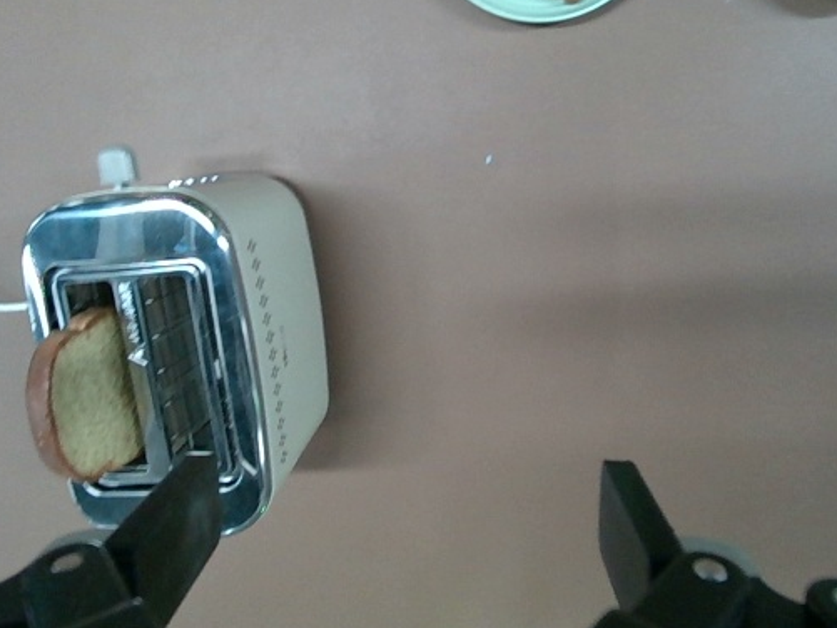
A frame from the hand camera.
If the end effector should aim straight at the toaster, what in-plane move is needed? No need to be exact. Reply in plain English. Adjust 15 centimetres left and 3 centimetres up.
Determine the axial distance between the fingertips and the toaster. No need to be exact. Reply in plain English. It's 26 centimetres.
